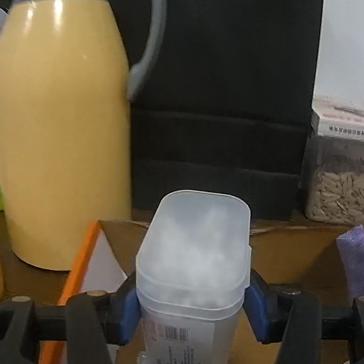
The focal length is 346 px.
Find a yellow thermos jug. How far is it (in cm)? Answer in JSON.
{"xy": [64, 125], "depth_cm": 26.3}
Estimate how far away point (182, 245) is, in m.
0.128
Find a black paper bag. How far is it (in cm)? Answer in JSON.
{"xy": [221, 92], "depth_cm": 39.1}
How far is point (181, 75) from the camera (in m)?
0.389
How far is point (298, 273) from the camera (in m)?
0.309
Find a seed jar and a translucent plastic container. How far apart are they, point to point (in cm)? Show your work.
Seed jar: pixel (345, 180), depth ≈ 40.6 cm
Translucent plastic container: pixel (193, 254), depth ≈ 12.5 cm
Difference across the image ≈ 19.4 cm
Depth difference = 40.6 − 12.5 = 28.1 cm
Total distance = √(difference across the image² + depth difference²) = √(19.4² + 28.1²) = 34.1 cm
